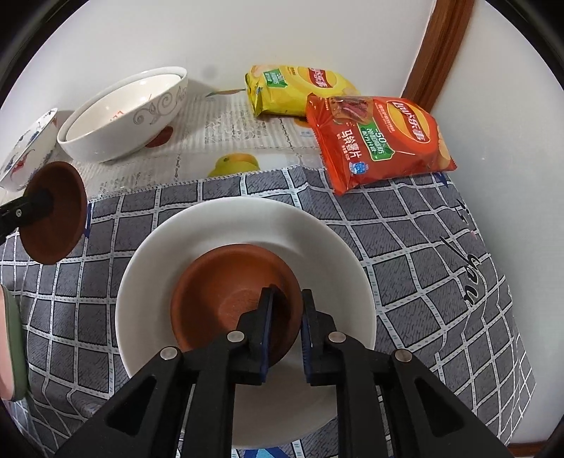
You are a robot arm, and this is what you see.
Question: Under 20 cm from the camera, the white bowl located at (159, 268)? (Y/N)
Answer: Y

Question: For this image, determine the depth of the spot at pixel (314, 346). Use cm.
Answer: 7.5

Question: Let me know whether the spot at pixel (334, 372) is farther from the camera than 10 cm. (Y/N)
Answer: N

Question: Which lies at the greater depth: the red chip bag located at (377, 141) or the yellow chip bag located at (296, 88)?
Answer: yellow chip bag

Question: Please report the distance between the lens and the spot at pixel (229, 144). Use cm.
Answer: 22.1

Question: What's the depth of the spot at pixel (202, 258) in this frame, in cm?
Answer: 11.6

